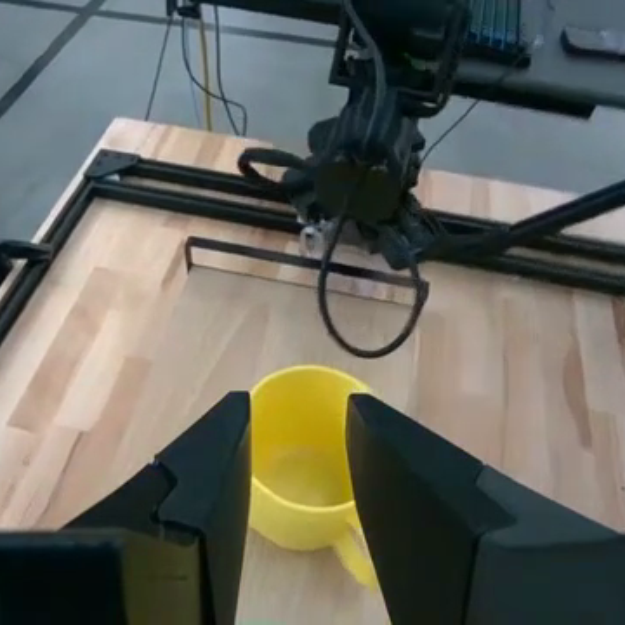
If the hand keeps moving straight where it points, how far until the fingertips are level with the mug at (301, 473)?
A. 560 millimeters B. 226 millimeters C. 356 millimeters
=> B
